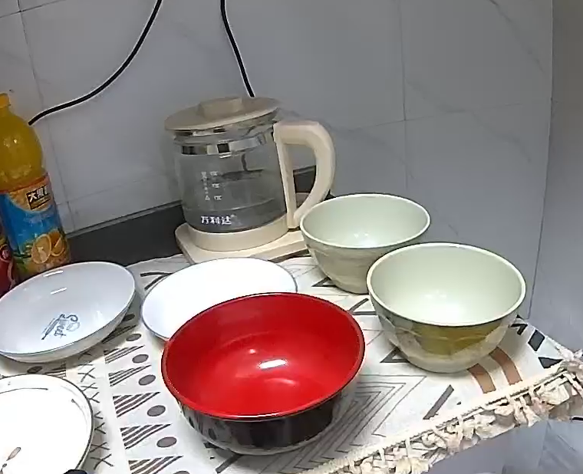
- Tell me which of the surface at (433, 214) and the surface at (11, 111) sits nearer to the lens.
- The surface at (11, 111).
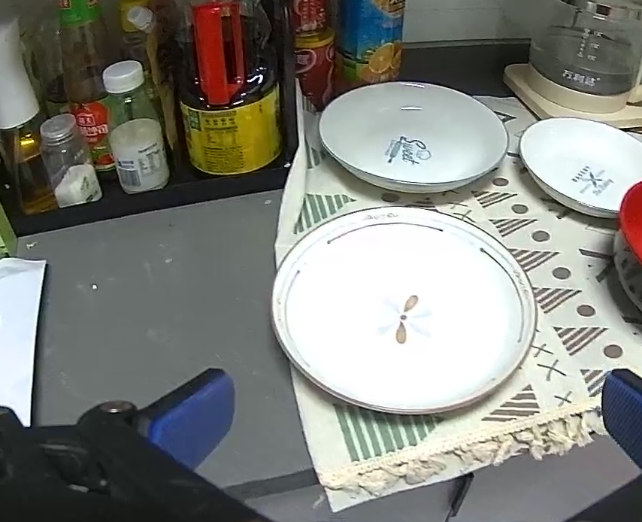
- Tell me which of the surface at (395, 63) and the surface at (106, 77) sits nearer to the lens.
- The surface at (106, 77).
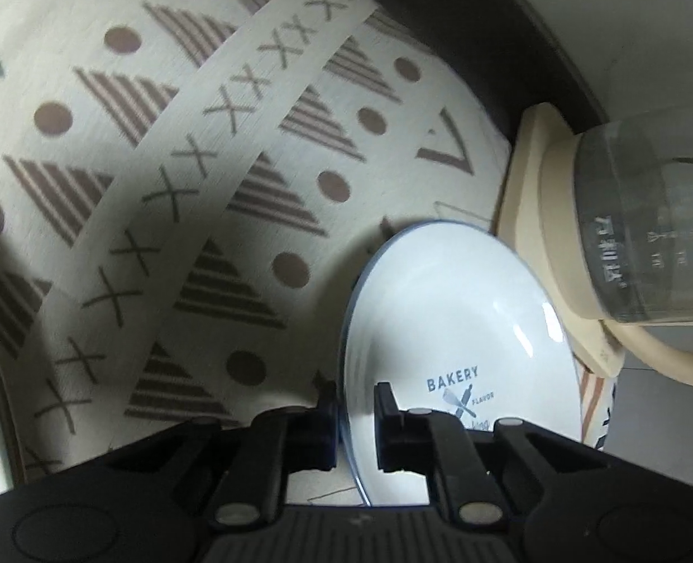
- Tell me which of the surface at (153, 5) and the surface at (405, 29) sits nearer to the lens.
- The surface at (153, 5).
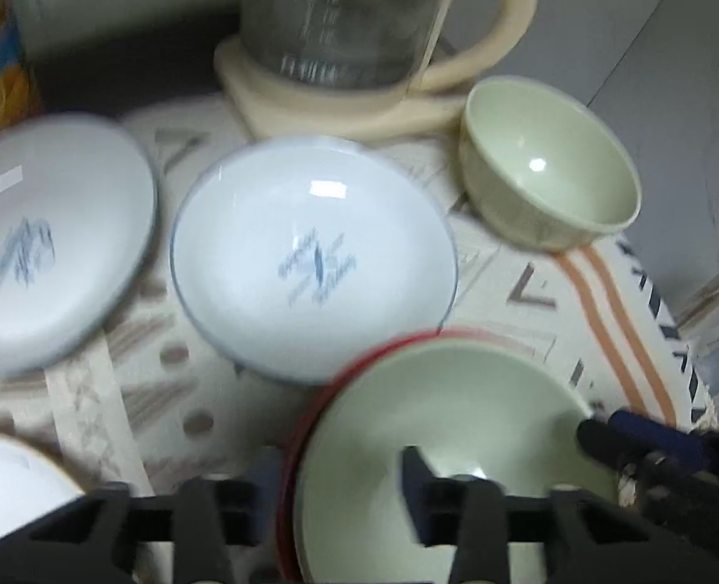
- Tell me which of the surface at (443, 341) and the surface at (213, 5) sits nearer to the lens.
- The surface at (443, 341).
